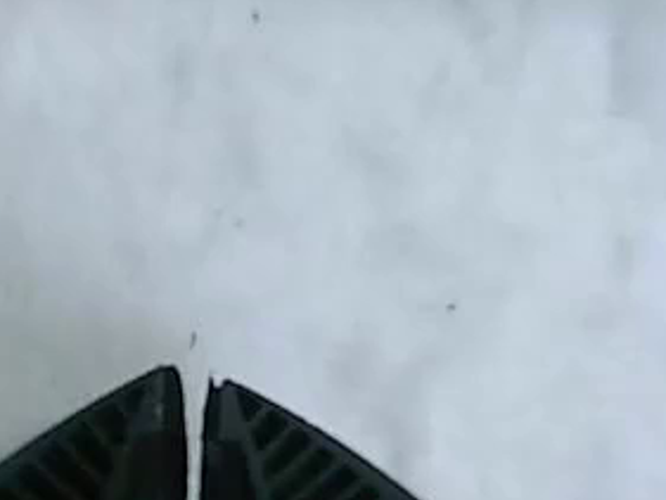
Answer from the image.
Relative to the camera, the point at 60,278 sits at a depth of 15 cm.
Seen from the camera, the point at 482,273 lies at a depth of 16 cm.
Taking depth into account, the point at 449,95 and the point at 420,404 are 5 cm apart.
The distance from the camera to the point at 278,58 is 16 cm.
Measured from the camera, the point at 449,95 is 16 cm away.
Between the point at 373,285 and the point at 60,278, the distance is 4 cm.
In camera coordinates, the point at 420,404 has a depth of 15 cm.
